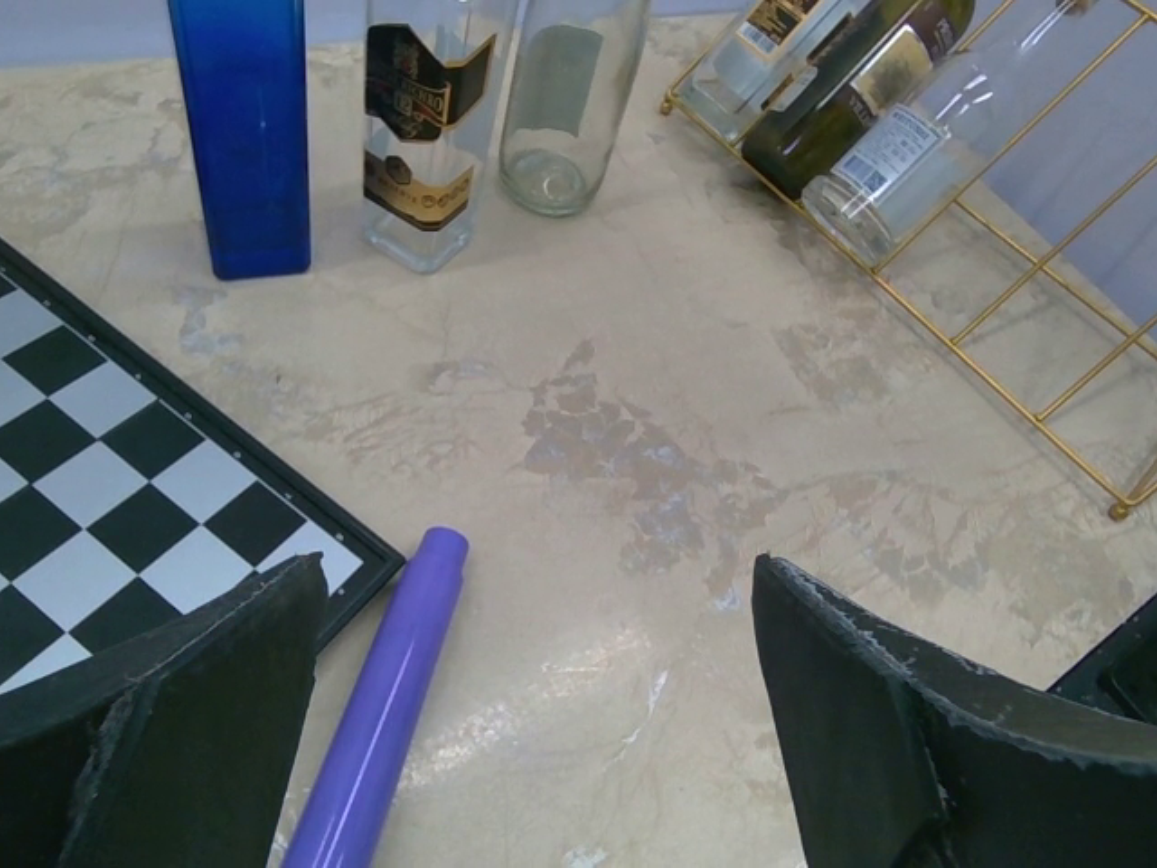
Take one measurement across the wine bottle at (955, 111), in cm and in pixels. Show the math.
Real size ~ 7.8 cm
Opposite edges: (926, 80), (993, 153)
Apparent size = sqrt((993 - 926)**2 + (153 - 80)**2) = 99 px
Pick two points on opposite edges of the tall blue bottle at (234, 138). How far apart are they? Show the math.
Real size ~ 5.7 cm
Opposite edges: (192, 140), (306, 135)
Apparent size = sqrt((306 - 192)**2 + (140 - 135)**2) = 114 px
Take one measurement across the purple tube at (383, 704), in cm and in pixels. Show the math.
Real size ~ 3.0 cm
Opposite edges: (352, 692), (416, 718)
Apparent size = sqrt((416 - 352)**2 + (718 - 692)**2) = 69 px
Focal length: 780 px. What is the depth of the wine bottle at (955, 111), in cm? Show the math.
Depth = focal length * real size / apparent size = 780 * 7.8 / 99 = 61.5 cm
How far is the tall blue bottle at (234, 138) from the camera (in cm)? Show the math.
Depth = focal length * real size / apparent size = 780 * 5.7 / 114 = 39.0 cm
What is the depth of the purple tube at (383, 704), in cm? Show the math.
Depth = focal length * real size / apparent size = 780 * 3.0 / 69 = 33.9 cm
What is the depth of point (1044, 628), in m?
0.49
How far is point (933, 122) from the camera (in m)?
0.57
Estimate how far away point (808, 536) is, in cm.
48.8
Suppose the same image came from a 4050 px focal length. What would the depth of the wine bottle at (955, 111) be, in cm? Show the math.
Depth = focal length * real size / apparent size = 4050 * 7.8 / 99 = 319.1 cm
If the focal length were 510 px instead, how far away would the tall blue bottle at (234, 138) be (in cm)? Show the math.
Depth = focal length * real size / apparent size = 510 * 5.7 / 114 = 25.5 cm
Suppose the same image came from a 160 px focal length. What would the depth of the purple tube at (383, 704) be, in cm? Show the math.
Depth = focal length * real size / apparent size = 160 * 3.0 / 69 = 7.0 cm
